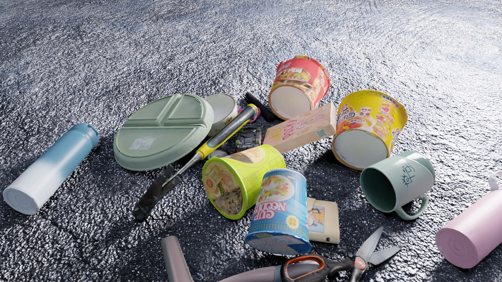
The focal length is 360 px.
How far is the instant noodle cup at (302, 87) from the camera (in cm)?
85.6
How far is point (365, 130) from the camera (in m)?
0.660
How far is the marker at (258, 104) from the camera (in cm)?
90.2
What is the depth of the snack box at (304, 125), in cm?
74.0
